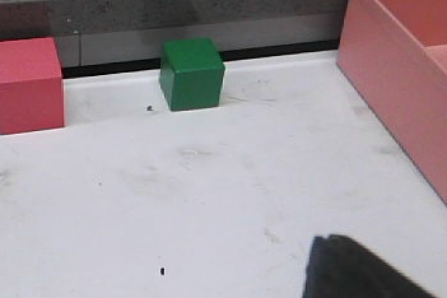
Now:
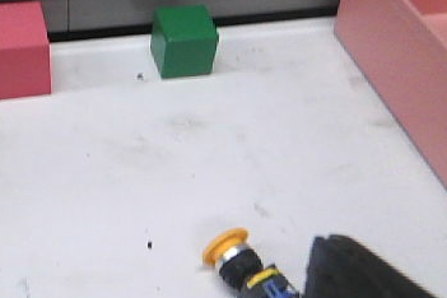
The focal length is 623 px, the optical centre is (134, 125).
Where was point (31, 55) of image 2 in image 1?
[45, 88]
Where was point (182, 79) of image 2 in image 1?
[191, 110]
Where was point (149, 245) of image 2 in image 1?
[162, 271]
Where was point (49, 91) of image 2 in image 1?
[62, 123]
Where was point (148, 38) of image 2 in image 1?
[157, 72]
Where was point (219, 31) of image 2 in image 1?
[225, 64]
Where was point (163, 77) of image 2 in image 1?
[172, 108]
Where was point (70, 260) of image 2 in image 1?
[85, 286]
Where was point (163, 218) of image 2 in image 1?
[175, 244]
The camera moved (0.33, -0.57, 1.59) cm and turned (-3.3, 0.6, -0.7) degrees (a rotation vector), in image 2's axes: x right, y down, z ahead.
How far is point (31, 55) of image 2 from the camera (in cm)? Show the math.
In image 1: (45, 88)
Lens distortion: small
Corrected for the turn = (45, 88) rotated by (3.3, -0.6, 0.7) degrees = (39, 51)
Shift in x = 39 - 31 = 8 px, too small to triangulate
Depth by eye: about 50.8 cm
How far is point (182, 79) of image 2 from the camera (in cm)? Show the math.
In image 1: (191, 110)
Lens distortion: small
Corrected for the turn = (191, 110) rotated by (3.3, -0.6, 0.7) degrees = (185, 75)
Shift in y = 75 - 79 = -4 px, too small to triangulate
Depth by eye: about 57.5 cm
